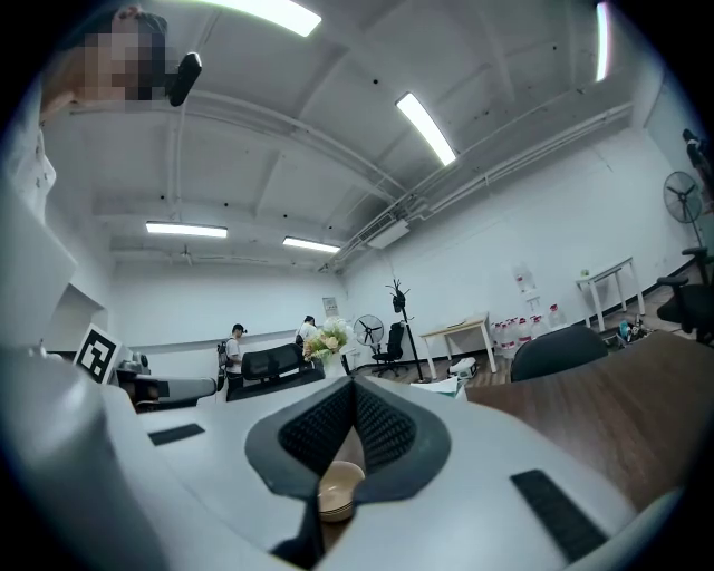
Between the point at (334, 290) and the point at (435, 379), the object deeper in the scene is the point at (334, 290).
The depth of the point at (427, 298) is 10.1 ft.
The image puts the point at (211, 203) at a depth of 6.3 ft.
